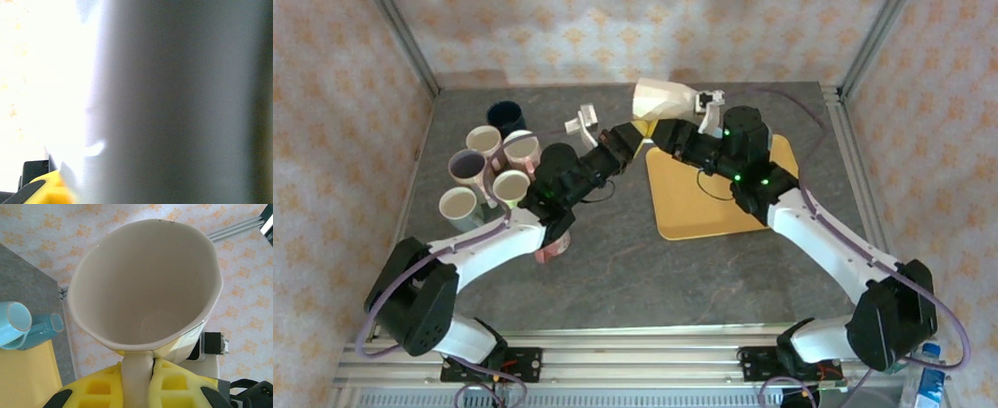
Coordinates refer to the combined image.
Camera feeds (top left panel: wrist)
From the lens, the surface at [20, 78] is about 587 mm away.
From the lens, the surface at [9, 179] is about 548 mm away.
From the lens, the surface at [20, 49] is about 590 mm away.
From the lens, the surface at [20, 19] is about 594 mm away.
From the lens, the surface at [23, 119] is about 585 mm away.
